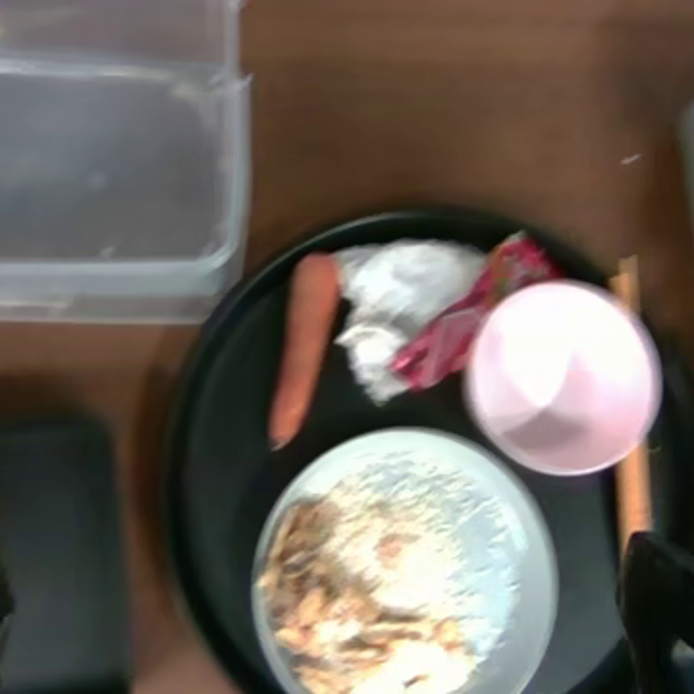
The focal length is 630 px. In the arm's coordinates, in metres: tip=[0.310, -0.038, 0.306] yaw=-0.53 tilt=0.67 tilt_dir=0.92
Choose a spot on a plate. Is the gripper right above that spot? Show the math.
Plate: at (407, 567)
Spot straight below the gripper: (273, 500)
Error right in the image ~ 0.085 m
Error up in the image ~ -0.041 m
Image right, in the arm's axes = (cos(yaw), sin(yaw)) = (cos(-0.53), sin(-0.53)) = (0.863, -0.506)
Image up, in the arm's axes = (-sin(yaw), cos(yaw)) = (0.506, 0.863)
Move = error right * image right + error up * image up = 0.085 * (0.863, -0.506) + (-0.041) * (0.506, 0.863) = (0.053, -0.078) m
New position = tip + move = (0.310, -0.038) + (0.053, -0.078) = (0.363, -0.116) m
Length of the move = sqrt(0.053**2 + (-0.078)**2) = 0.094 m
Lined up (within 0.02 m)? 0.094 >= 0.02, so no
